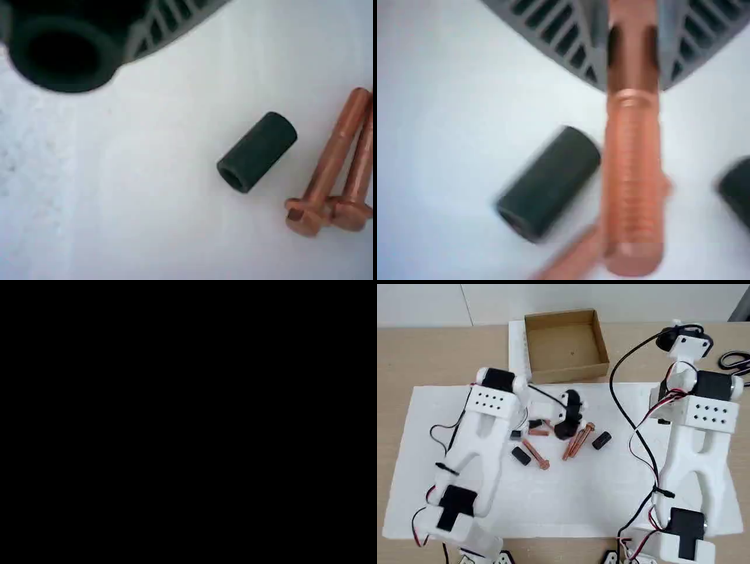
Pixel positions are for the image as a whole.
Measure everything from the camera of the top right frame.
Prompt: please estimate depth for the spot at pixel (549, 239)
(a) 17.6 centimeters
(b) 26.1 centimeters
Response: b

